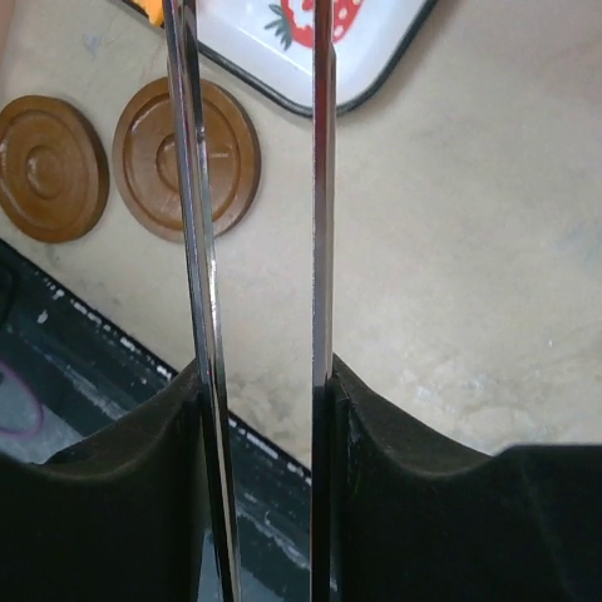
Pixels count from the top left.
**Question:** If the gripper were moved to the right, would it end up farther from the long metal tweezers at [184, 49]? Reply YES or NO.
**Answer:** YES

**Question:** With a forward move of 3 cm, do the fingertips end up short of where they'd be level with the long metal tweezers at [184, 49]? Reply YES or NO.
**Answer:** NO

